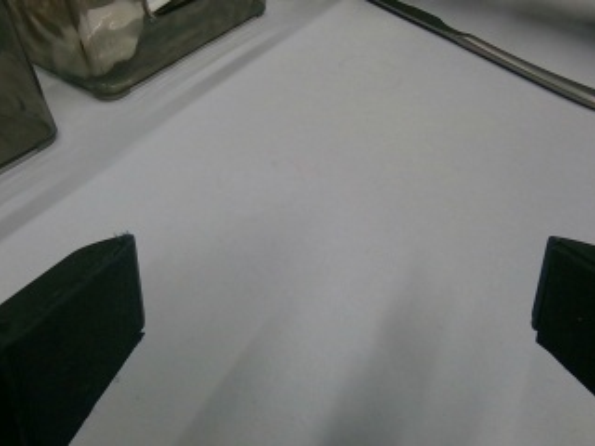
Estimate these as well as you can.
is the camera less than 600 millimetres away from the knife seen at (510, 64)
yes

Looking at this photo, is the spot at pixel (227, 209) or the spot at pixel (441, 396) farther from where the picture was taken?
spot at pixel (227, 209)

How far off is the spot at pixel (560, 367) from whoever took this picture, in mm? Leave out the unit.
146

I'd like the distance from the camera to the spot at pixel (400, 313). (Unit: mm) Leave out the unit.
152

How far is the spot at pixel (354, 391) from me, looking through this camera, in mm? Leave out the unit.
132

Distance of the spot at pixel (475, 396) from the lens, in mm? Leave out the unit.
135

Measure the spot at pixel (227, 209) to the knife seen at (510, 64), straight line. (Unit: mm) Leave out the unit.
235

